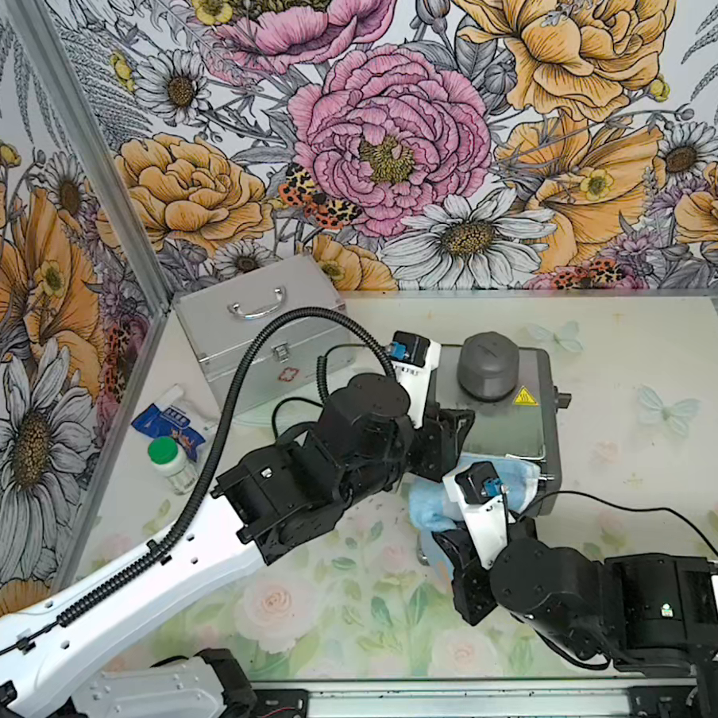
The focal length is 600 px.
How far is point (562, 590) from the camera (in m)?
0.437
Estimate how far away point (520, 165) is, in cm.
104.5
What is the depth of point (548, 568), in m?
0.454
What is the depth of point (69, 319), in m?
0.963
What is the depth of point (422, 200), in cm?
110.4
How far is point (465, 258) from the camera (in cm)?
121.8
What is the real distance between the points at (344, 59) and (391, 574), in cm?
77.0
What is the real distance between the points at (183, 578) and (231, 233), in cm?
84.7
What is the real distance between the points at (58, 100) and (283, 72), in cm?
34.2
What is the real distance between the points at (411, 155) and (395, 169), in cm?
4.4
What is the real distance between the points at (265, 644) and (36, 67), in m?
0.880
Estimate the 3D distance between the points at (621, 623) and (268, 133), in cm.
88.5
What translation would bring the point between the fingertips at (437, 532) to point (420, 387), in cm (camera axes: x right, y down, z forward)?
-1.8, -16.1, -5.3
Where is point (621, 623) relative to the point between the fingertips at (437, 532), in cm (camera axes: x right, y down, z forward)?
14.3, 1.9, -17.6
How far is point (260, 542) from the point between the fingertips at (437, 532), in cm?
24.0
